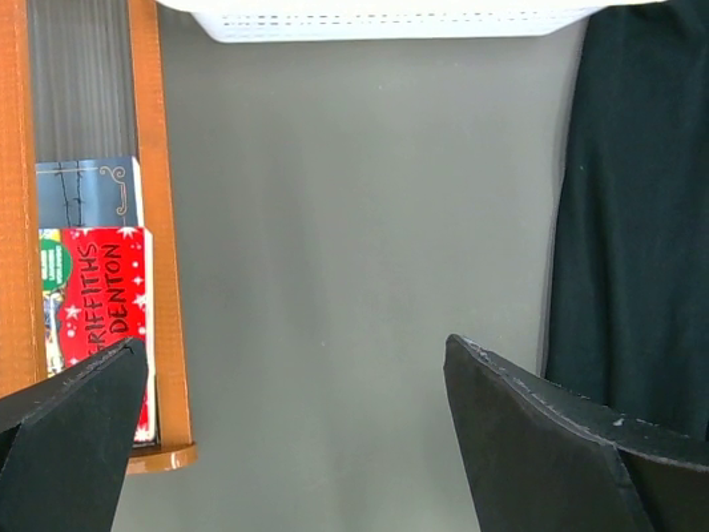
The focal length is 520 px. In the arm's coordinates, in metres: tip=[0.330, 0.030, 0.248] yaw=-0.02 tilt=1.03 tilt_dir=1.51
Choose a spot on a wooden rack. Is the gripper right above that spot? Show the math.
Wooden rack: at (7, 129)
Spot straight below the gripper: (277, 358)
Offset right in the picture ≈ -0.122 m
Offset up in the picture ≈ 0.097 m
Picture right, in the arm's axes = (cos(yaw), sin(yaw)) = (cos(-0.02), sin(-0.02)) = (1.000, -0.020)
Picture up, in the arm's axes = (-sin(yaw), cos(yaw)) = (0.020, 1.000)
Move = offset right × picture right + offset up × picture up = -0.122 × (1.000, -0.020) + 0.097 × (0.020, 1.000) = (-0.120, 0.099) m
Target = tip + move = (0.330, 0.030) + (-0.120, 0.099) = (0.210, 0.129) m
Length of the move = √((-0.120)² + 0.099²) = 0.156 m
Lined up (within 0.02 m)? 0.156 ≥ 0.02, so no
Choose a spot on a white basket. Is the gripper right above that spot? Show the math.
White basket: at (244, 1)
Spot straight below the gripper: (277, 358)
Offset right in the picture ≈ -0.022 m
Offset up in the picture ≈ 0.201 m
Picture right, in the arm's axes = (cos(yaw), sin(yaw)) = (cos(-0.02), sin(-0.02)) = (1.000, -0.020)
Picture up, in the arm's axes = (-sin(yaw), cos(yaw)) = (0.020, 1.000)
Move = offset right × picture right + offset up × picture up = -0.022 × (1.000, -0.020) + 0.201 × (0.020, 1.000) = (-0.018, 0.201) m
Target = tip + move = (0.330, 0.030) + (-0.018, 0.201) = (0.312, 0.231) m
Length of the move = √((-0.018)² + 0.201²) = 0.202 m
Lined up (within 0.02 m)? 0.202 ≥ 0.02, so no
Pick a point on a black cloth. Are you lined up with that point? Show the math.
Black cloth: at (631, 265)
Spot straight below the gripper: (277, 358)
Offset right in the picture ≈ 0.269 m
Offset up in the picture ≈ 0.070 m
Picture right, in the arm's axes = (cos(yaw), sin(yaw)) = (cos(-0.02), sin(-0.02)) = (1.000, -0.020)
Picture up, in the arm's axes = (-sin(yaw), cos(yaw)) = (0.020, 1.000)
Move = offset right × picture right + offset up × picture up = 0.269 × (1.000, -0.020) + 0.070 × (0.020, 1.000) = (0.270, 0.065) m
Target = tip + move = (0.330, 0.030) + (0.270, 0.065) = (0.600, 0.095) m
Length of the move = √(0.270² + 0.065²) = 0.278 m
Lined up (within 0.02 m)? 0.278 ≥ 0.02, so no
